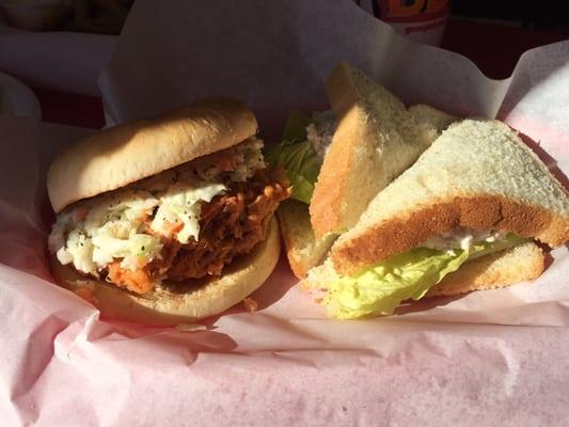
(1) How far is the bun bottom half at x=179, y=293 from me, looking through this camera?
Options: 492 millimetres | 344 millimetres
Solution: 492 millimetres
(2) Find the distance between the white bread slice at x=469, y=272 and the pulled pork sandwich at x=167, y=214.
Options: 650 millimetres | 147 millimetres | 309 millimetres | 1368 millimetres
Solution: 147 millimetres
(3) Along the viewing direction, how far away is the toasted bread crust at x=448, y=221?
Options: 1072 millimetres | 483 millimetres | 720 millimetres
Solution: 483 millimetres
